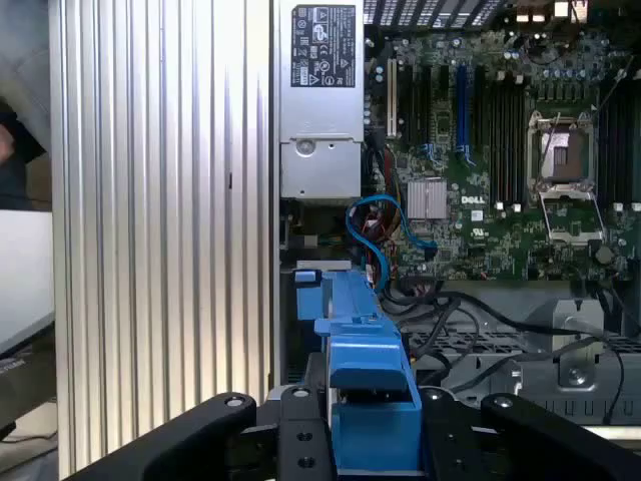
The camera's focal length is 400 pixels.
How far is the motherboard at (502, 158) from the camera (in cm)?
44.9
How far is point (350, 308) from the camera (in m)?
0.166
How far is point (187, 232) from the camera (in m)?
0.461
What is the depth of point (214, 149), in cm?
46.2
